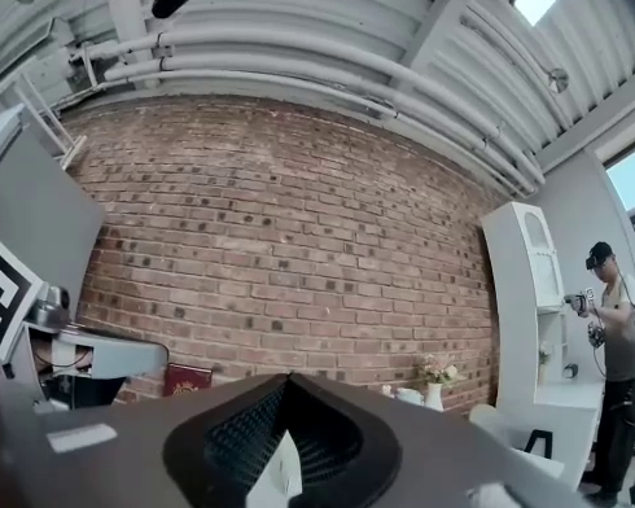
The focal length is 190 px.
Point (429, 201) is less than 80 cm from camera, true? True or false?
false
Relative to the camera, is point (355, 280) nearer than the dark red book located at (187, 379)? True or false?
false
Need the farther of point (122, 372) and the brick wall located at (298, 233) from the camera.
brick wall located at (298, 233)
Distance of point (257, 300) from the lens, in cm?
67.6
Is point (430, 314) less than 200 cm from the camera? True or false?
true
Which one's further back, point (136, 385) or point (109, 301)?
point (109, 301)
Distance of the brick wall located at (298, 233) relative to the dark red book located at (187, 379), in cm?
68.8
